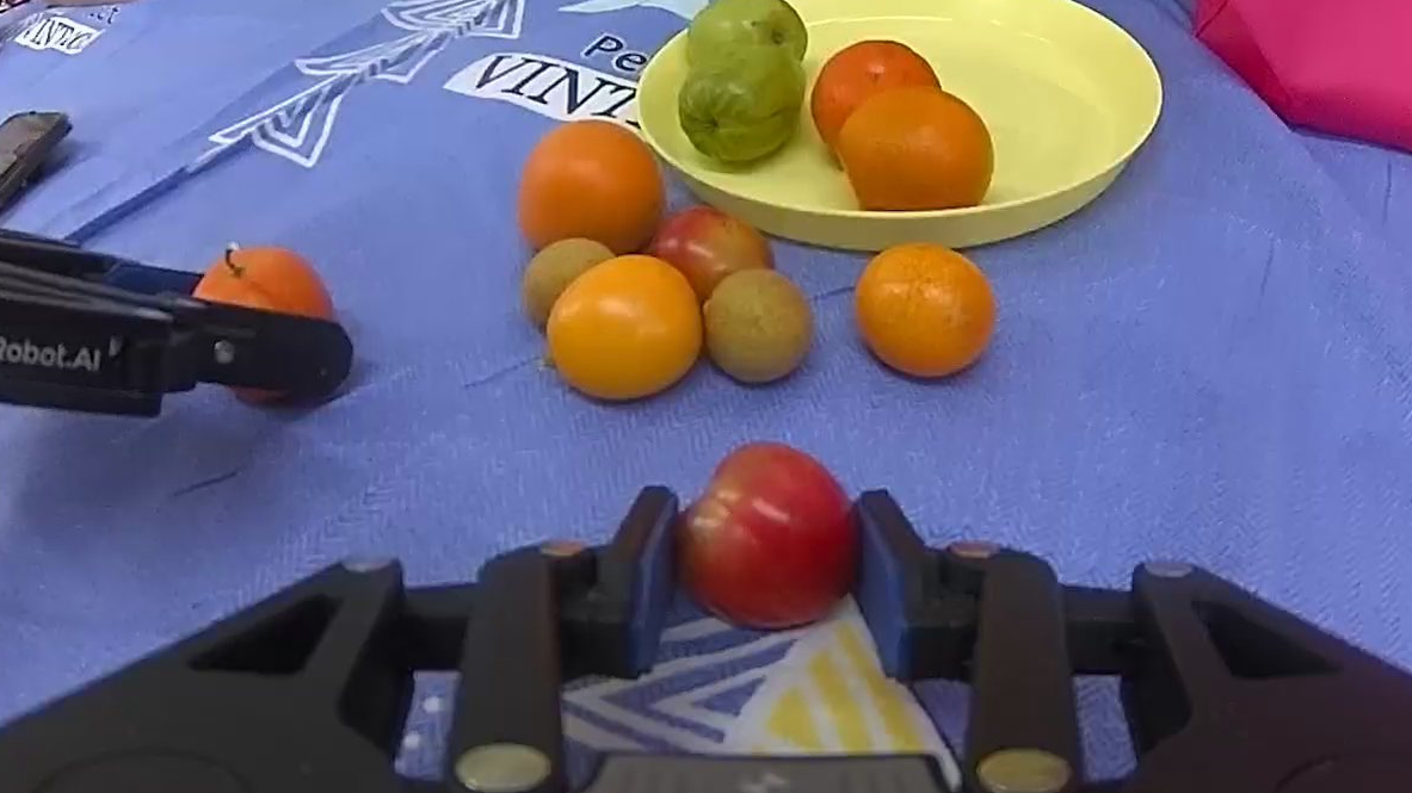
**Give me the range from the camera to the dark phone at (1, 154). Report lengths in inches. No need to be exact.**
13 in.

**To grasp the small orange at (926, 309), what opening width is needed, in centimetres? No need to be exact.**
roughly 3 cm

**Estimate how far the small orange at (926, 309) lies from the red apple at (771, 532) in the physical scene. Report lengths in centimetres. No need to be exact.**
About 9 cm, straight-line.

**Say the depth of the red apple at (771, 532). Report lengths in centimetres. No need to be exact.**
Close to 13 cm.

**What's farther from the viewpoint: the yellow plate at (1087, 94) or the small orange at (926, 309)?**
The yellow plate is deeper.

